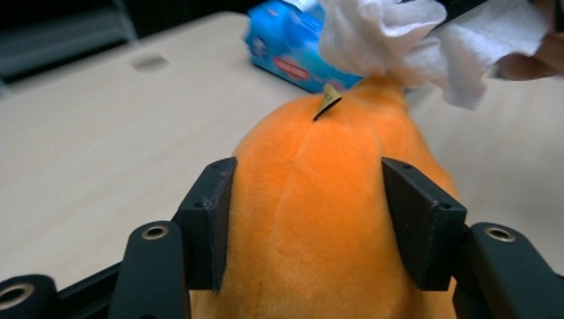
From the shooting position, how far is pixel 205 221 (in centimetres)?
7.0

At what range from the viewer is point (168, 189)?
0.774 ft

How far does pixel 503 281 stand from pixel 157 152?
10.67 inches

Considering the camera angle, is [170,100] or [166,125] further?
[170,100]

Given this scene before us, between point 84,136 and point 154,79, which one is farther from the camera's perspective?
point 154,79

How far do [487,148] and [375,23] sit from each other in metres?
0.207

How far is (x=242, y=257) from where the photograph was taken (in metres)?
0.079

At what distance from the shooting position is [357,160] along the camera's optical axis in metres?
0.095

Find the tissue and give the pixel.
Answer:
[411, 40]

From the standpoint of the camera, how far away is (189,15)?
1392mm

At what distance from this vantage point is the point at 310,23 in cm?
32.3

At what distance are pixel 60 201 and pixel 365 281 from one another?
9.98 inches

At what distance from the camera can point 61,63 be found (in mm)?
1582

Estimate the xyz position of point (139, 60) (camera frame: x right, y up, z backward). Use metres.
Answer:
(-0.215, 0.150, -0.434)

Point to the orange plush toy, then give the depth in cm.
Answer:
[313, 219], 8.1 cm

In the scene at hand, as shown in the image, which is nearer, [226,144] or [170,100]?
[226,144]

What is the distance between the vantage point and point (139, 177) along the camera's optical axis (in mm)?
247

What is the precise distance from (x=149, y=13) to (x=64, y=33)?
17.96 inches

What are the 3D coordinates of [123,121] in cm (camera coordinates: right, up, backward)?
(-17.3, 4.1, -31.4)
